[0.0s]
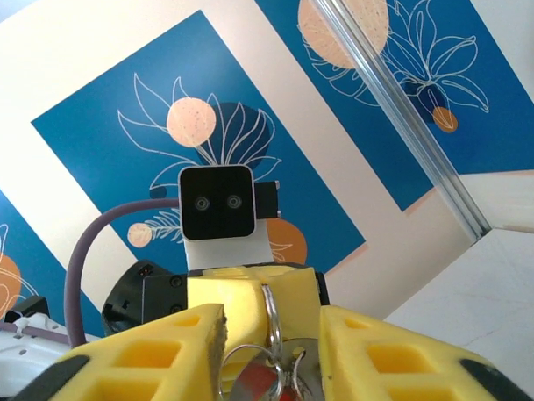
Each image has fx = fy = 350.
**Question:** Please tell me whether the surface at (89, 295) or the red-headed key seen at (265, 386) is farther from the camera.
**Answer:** surface at (89, 295)

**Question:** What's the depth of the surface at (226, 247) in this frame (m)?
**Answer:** 0.197

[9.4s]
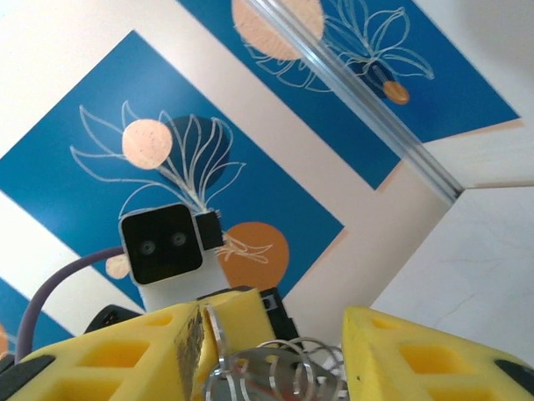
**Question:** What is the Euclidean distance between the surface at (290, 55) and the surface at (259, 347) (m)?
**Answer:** 0.729

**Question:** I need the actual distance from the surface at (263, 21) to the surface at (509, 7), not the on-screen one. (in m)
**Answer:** 0.479

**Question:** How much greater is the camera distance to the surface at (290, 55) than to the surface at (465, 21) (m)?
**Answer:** 0.295

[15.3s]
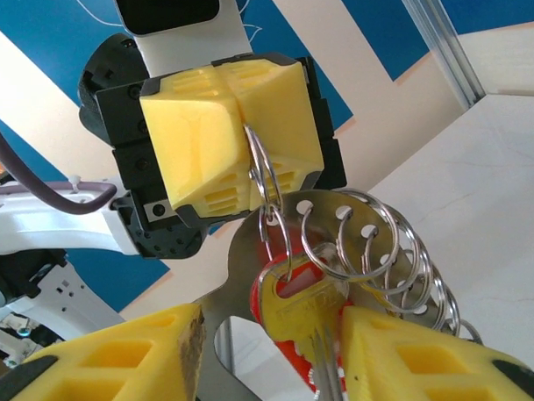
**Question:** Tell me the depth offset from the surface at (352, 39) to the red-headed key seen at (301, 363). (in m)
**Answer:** -0.594

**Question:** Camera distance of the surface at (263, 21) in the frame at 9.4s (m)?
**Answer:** 0.742

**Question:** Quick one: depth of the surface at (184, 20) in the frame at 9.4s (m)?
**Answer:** 0.719

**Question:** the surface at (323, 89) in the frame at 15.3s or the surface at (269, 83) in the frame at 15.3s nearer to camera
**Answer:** surface at (269, 83) in the frame at 15.3s

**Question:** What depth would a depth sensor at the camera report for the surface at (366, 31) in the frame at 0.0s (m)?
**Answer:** 0.715

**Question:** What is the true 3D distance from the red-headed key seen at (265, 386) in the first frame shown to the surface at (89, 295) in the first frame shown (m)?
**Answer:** 0.696

